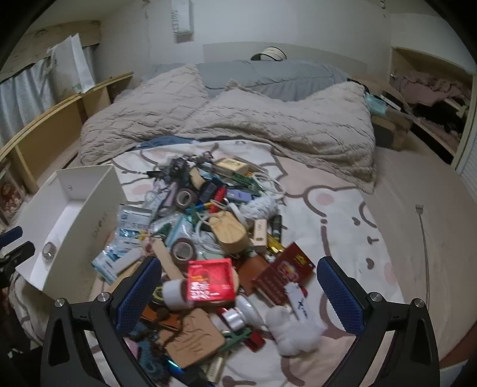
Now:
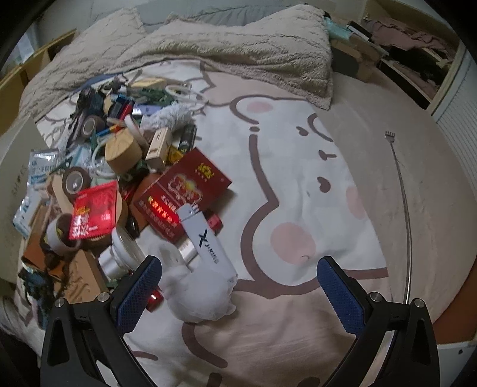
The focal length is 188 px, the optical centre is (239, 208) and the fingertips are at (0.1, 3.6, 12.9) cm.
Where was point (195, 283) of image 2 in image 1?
[299, 330]
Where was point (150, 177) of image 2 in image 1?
[255, 258]
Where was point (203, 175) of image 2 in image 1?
[299, 262]
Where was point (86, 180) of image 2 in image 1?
[194, 251]
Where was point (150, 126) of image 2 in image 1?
[250, 215]
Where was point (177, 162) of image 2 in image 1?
[280, 251]
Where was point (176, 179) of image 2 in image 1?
[283, 265]
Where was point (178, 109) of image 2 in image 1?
[270, 201]
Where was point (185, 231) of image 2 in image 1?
[289, 299]
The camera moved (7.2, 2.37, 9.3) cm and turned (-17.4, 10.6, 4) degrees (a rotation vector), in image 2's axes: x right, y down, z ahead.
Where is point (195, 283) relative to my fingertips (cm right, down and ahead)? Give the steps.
In image 1: (299, 330)
Lens distortion: too large to triangulate
Estimated depth ≈ 12.4 cm
Right of the camera ≈ -3.1 cm
Down from the camera ≈ 5.4 cm
Offset = (right, down, depth) - fingertips = (-3.1, 5.4, 12.4) - (0.1, 3.6, 12.9) = (-3.2, 1.8, -0.5) cm
If I closed now, would that point be between the fingertips? maybe
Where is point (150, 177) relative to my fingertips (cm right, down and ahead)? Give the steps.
In image 1: (255, 258)
Lens distortion: too large to triangulate
Estimated depth ≈ 18.7 cm
Right of the camera ≈ -9.7 cm
Down from the camera ≈ -3.3 cm
Offset = (right, down, depth) - fingertips = (-9.7, -3.3, 18.7) - (0.1, 3.6, 12.9) = (-9.8, -6.9, 5.8) cm
If I closed now, would that point be between the fingertips? no
